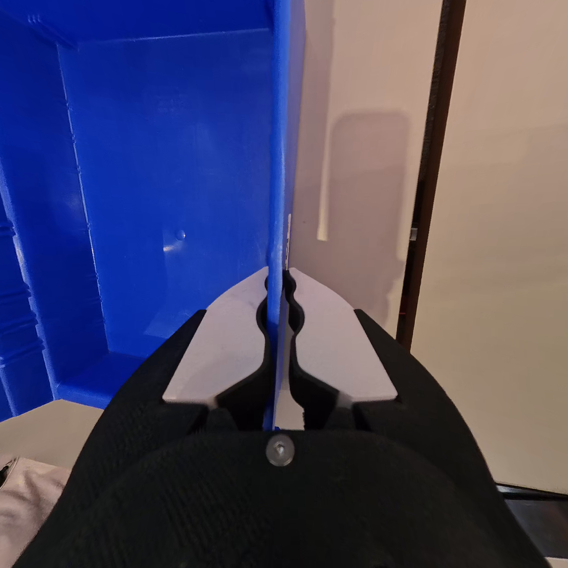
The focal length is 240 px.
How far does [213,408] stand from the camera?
0.203 feet

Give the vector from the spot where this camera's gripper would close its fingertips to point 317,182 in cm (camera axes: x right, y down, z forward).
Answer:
(2.5, -6.4, 2.2)

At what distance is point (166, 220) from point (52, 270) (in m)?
0.098

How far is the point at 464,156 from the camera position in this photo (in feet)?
0.554

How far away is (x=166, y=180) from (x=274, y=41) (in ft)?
0.450

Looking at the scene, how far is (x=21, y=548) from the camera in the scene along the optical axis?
0.400 meters

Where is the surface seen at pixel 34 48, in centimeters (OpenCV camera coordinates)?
(-16.6, -15.7, 15.9)

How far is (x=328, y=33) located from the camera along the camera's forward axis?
5.65 inches

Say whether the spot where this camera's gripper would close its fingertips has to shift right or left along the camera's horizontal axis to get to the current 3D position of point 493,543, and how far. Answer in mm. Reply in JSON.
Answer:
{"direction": "right", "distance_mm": 35}

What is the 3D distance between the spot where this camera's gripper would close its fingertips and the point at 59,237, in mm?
187

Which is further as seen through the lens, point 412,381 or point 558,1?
point 558,1

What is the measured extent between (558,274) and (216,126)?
0.271 m

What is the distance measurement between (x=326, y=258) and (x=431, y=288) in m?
0.094

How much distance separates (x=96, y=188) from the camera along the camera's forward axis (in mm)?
197

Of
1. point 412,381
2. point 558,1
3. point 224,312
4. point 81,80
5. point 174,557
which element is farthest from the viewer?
point 81,80

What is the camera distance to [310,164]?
0.165 m

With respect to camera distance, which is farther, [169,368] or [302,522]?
[169,368]

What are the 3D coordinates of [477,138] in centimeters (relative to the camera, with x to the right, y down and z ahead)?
(13.4, -10.0, 16.5)

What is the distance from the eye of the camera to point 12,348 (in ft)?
0.576

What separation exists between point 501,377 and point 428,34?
255 millimetres

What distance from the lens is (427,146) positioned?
18.1cm

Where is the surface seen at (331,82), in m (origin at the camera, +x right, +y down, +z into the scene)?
(0.030, -0.126, 0.150)

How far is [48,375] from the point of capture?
199mm

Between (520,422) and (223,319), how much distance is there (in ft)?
0.932

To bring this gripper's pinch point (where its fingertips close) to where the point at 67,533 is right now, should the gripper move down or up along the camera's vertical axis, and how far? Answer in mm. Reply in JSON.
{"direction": "down", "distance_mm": 51}

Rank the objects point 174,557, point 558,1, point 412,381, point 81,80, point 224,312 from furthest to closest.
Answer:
1. point 81,80
2. point 558,1
3. point 224,312
4. point 412,381
5. point 174,557

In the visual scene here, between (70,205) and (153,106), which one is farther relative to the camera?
(70,205)
